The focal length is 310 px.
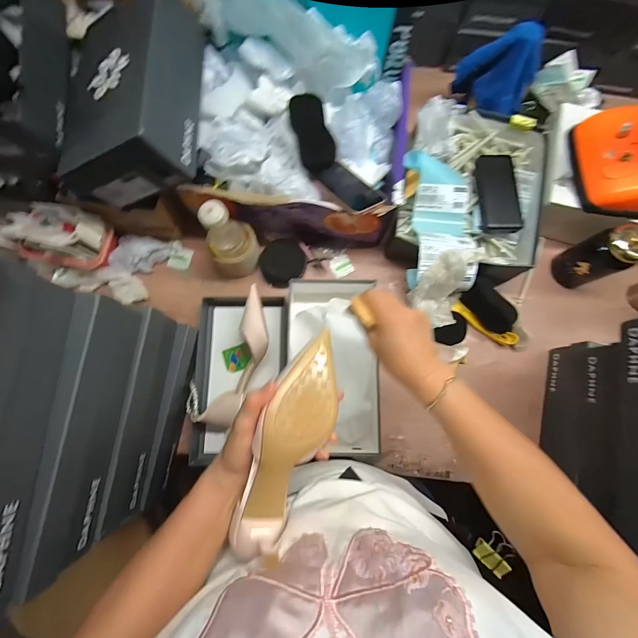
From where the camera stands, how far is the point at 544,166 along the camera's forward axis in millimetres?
607

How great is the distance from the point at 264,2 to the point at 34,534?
755 mm

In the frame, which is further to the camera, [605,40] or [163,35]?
[605,40]

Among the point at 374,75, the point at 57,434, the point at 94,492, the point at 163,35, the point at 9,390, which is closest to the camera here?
the point at 9,390

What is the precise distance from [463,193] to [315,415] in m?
0.52

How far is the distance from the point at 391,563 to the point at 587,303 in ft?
2.47

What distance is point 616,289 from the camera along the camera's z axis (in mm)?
663

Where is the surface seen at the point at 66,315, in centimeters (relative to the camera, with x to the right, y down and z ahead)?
(-26.9, -0.4, 33.3)

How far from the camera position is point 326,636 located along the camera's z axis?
0.19 m

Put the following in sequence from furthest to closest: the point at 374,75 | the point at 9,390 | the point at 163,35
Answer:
the point at 374,75 → the point at 163,35 → the point at 9,390

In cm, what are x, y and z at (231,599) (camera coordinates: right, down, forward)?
(-5.9, 19.0, 21.2)

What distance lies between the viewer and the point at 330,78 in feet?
1.76

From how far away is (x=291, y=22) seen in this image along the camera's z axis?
498 mm

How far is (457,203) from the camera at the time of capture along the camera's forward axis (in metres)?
0.60

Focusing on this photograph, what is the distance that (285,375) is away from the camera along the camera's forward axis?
0.32 m

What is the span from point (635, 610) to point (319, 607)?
0.741ft

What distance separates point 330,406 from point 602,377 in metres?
0.44

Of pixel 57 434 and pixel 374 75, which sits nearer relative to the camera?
pixel 57 434

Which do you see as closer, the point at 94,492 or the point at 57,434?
the point at 57,434

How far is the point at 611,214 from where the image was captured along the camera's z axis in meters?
0.54

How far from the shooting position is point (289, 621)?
19.7 cm

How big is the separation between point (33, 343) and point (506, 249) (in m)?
0.72

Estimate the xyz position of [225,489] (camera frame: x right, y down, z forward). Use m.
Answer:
(-0.095, 0.172, 0.316)
